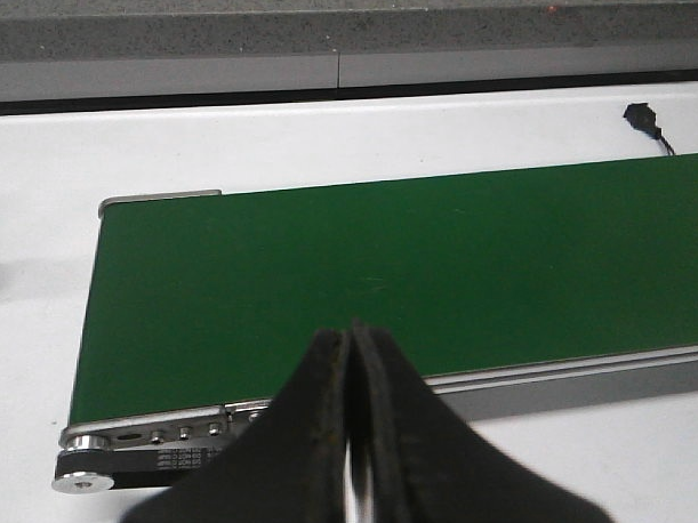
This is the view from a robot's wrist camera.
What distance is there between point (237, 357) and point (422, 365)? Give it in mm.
Measured in 3D, the distance from point (237, 357) to point (422, 365) is 102mm.

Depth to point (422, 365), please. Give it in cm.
Point (422, 365) is at a depth of 31.1cm.

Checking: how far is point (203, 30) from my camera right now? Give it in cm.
The camera is separated from point (203, 30) by 47.6cm.

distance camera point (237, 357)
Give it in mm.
Point (237, 357) has a depth from the camera of 310mm.

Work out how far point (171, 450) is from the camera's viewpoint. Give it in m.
The distance from the camera to point (171, 450) is 0.289m.

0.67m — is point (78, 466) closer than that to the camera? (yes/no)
Yes.

